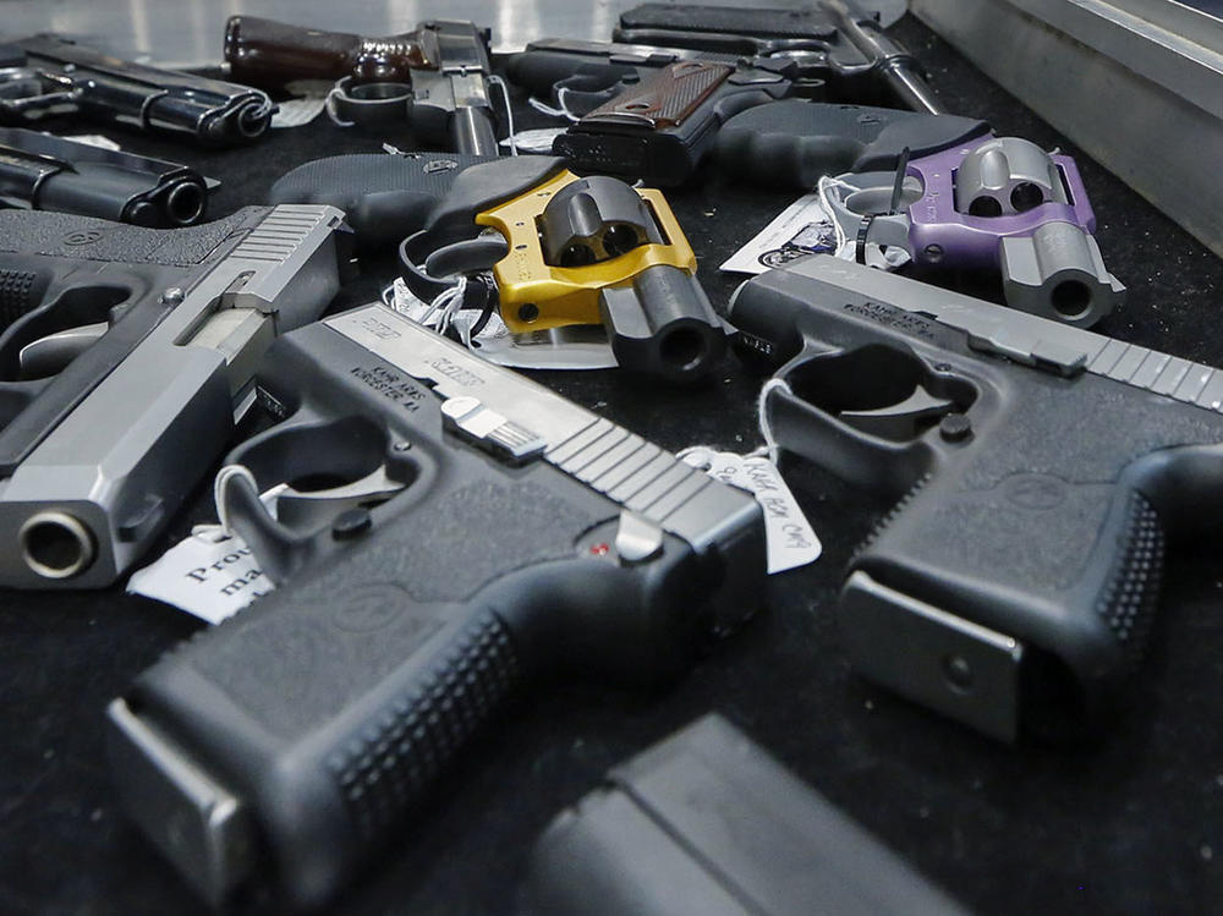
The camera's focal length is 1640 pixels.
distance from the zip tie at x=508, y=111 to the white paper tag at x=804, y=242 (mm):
153
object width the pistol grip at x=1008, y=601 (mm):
49
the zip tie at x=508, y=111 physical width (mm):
3
